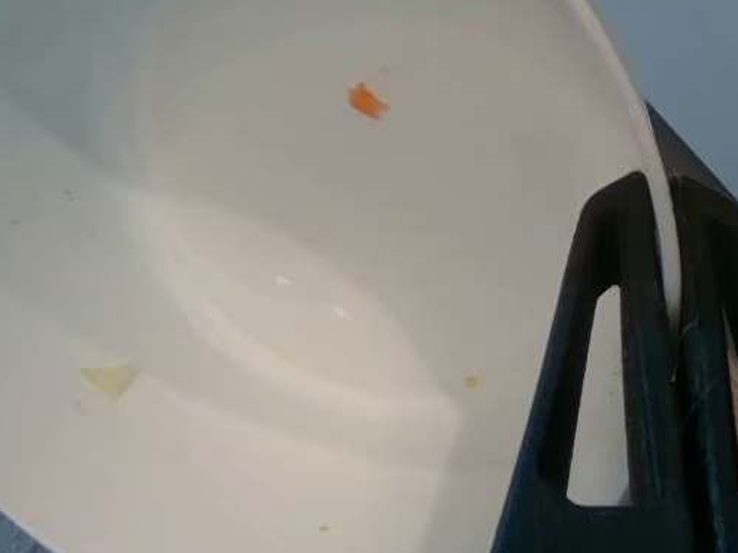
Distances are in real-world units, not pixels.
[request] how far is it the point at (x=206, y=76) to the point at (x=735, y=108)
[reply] 522 mm.
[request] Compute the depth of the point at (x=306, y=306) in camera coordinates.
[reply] 201 mm.
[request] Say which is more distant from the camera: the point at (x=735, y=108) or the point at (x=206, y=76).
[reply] The point at (x=735, y=108).
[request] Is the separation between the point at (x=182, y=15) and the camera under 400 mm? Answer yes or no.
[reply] Yes.
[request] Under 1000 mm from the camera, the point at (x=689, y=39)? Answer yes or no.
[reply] Yes.
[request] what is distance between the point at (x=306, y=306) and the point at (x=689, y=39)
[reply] 510 mm.
